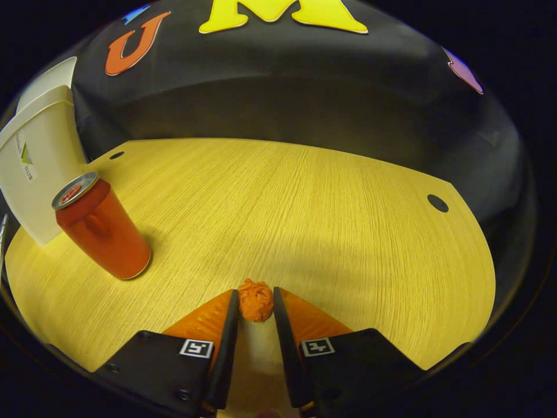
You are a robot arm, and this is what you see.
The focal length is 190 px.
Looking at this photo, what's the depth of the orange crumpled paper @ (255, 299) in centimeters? 12.8 cm.
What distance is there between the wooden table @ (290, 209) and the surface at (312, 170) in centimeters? 12.6 cm.
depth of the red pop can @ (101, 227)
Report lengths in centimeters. 9.8 cm.
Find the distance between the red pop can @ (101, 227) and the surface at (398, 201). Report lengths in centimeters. 39.7 cm.
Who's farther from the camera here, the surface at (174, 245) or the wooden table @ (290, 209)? The wooden table @ (290, 209).
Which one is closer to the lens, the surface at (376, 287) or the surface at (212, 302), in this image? The surface at (212, 302).
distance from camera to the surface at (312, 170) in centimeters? 33.0 cm.
